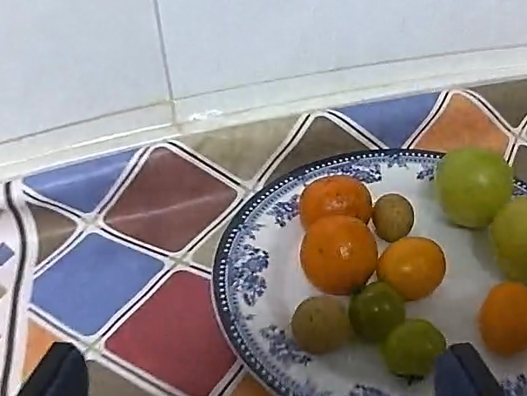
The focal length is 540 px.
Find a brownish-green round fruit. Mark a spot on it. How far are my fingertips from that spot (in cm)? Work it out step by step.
Where the fingertips would meet: at (259, 347), depth ≈ 13.1 cm
Brownish-green round fruit: at (322, 330), depth ≈ 24.2 cm
Forward = object depth − fingertip depth = 24.2 − 13.1 = 11.1 cm
Right of the fingertips ≈ 2.9 cm
Down from the fingertips ≈ 2.1 cm
Total distance = √(forward² + right² + down²) = √(11.1² + 2.9² + 2.1²) = 11.7 cm
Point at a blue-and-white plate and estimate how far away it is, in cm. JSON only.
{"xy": [346, 388], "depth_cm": 22.5}
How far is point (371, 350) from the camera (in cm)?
24.5
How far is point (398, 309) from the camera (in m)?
0.244
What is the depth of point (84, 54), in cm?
31.6
